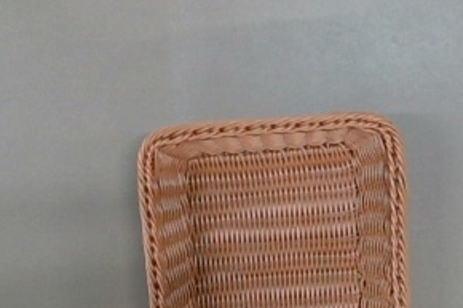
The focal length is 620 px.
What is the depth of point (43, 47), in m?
0.609
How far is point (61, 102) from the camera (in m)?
0.616
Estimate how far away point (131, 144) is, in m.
0.620
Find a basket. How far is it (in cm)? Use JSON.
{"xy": [273, 219], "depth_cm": 62.0}
